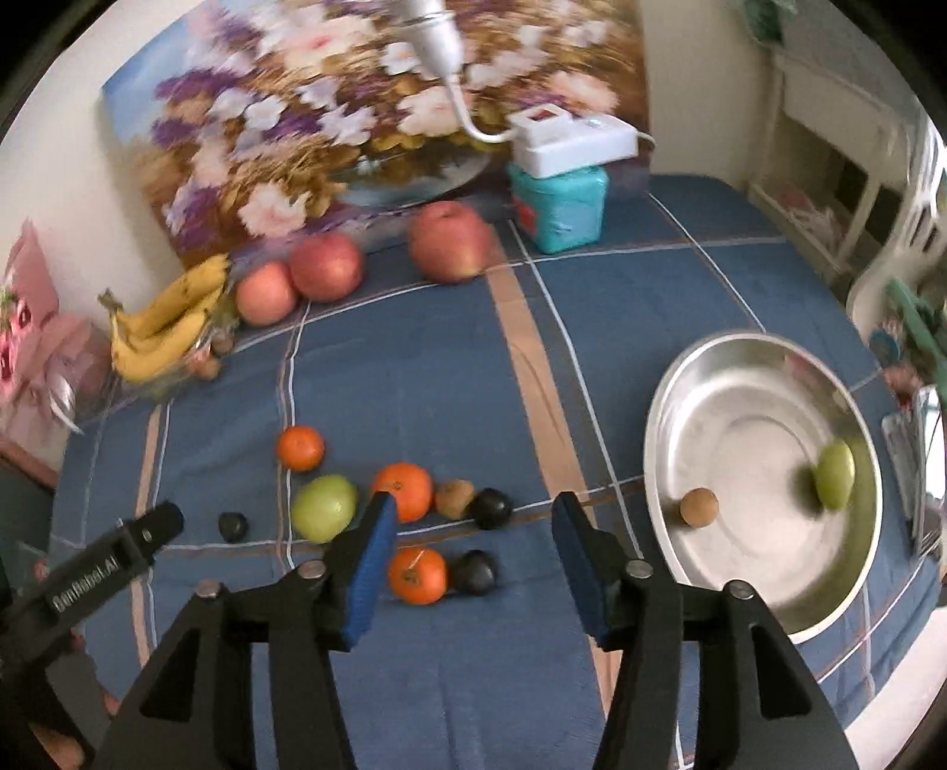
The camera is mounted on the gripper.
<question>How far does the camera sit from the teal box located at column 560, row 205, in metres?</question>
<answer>0.290 metres</answer>
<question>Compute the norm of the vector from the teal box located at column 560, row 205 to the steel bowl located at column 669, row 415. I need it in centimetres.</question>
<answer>20.8 centimetres</answer>
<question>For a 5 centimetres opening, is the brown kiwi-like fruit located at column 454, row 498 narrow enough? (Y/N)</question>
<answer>Y</answer>
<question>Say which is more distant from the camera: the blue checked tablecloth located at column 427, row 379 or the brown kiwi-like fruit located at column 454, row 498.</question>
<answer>the blue checked tablecloth</answer>
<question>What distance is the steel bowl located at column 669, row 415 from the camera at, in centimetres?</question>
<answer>22.4 centimetres</answer>
